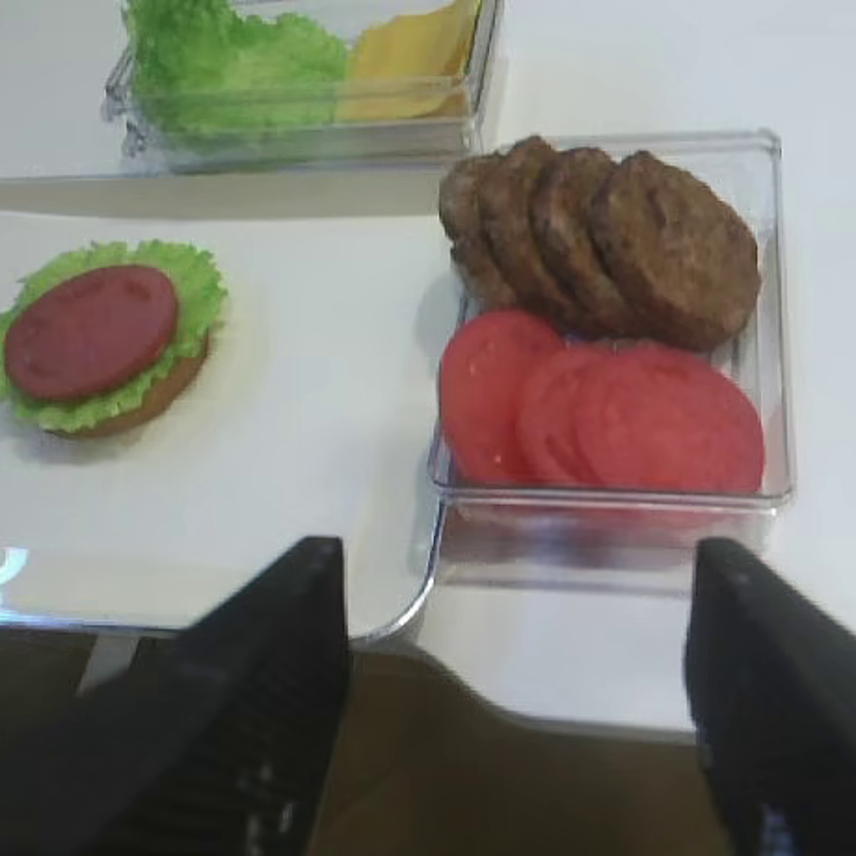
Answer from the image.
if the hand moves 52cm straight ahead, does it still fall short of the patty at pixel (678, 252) no
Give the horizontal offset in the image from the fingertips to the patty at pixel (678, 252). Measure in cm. right 7.0cm
